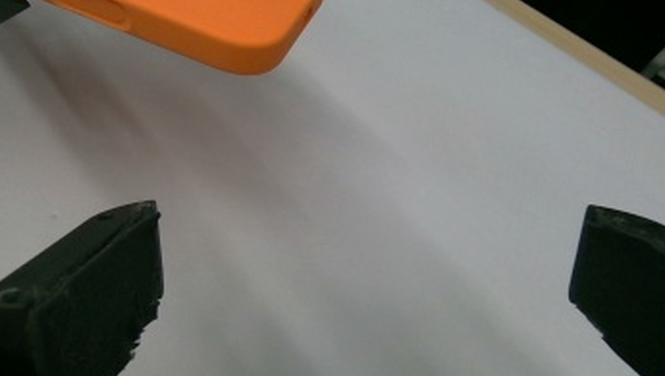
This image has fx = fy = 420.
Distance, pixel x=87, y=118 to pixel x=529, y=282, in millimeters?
223 millimeters

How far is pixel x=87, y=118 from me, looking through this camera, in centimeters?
20 centimeters

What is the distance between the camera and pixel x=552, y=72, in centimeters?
32 centimeters

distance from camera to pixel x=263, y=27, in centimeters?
12 centimeters

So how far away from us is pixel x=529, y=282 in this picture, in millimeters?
195 millimeters

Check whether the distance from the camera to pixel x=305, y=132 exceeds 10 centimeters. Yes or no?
Yes

